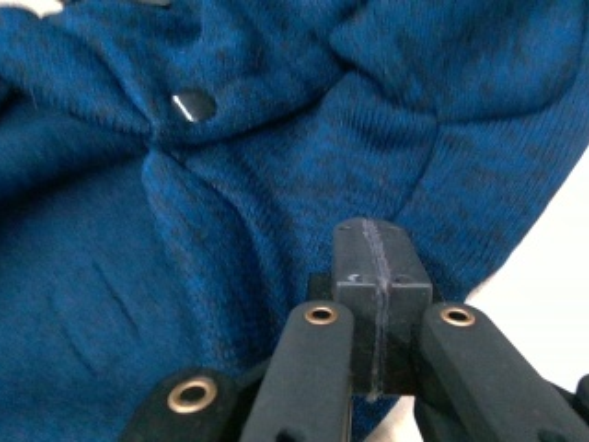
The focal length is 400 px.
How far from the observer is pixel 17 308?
0.138 m

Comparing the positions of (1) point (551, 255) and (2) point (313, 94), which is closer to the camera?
(1) point (551, 255)

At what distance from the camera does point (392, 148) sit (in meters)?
0.141

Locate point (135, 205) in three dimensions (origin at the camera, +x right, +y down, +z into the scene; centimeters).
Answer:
(-6.2, -0.6, 16.1)

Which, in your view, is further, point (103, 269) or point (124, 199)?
point (124, 199)

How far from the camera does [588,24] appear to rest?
144mm

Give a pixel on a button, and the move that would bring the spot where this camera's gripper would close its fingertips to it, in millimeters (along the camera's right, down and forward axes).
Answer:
(192, 104), offset (-57, -52, 49)

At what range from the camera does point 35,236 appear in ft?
0.527

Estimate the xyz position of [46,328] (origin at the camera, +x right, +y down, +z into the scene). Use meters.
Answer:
(-0.076, 0.033, 0.129)

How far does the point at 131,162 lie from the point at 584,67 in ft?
0.586

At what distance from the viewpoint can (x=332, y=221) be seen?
12.8 centimetres

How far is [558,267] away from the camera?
0.116 meters

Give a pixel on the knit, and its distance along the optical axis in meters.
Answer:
(118, 277), 0.137 meters

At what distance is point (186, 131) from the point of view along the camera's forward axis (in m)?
0.155

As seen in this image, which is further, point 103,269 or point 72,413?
point 103,269

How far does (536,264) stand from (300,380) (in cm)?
8.6

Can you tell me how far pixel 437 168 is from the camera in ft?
0.433

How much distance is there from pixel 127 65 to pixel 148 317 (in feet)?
0.318

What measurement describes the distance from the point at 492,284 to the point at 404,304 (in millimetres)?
40
